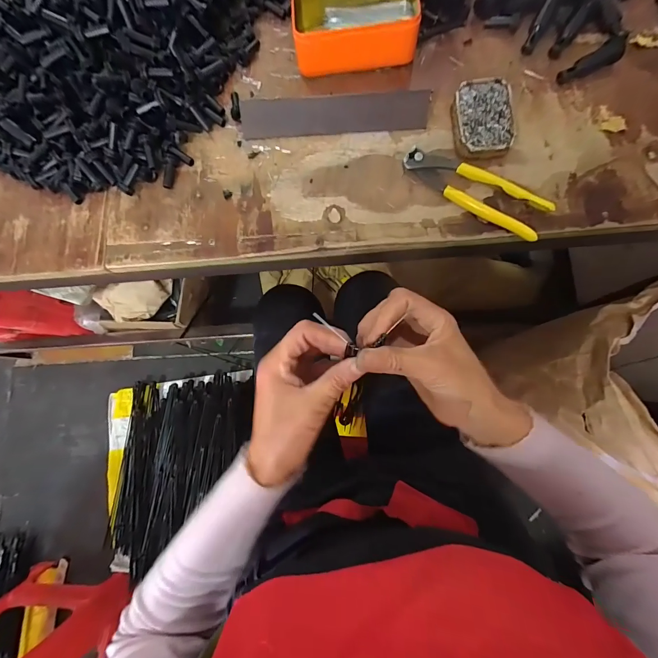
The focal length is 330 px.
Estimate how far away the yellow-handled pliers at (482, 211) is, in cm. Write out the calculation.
Edges: (403, 165), (537, 233)
Actual size across the view ≈ 16.6 cm
Size in pixels = √((537 - 403)² + (233 - 165)²) = 150 px
Depth = focal length × actual size / size in pixels = 330 × 16.6 / 150 = 36.5 cm
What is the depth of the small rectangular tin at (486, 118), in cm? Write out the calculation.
Edges: (482, 78), (482, 159)
Actual size across the view ≈ 9.1 cm
Size in pixels = 159 - 78 = 81 px
Depth = focal length × actual size / size in pixels = 330 × 9.1 / 81 = 37.1 cm
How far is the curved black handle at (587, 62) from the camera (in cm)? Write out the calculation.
Edges: (558, 84), (627, 35)
Actual size across the view ≈ 9.6 cm
Size in pixels = √((627 - 558)² + (84 - 35)²) = 85 px
Depth = focal length × actual size / size in pixels = 330 × 9.6 / 85 = 37.3 cm
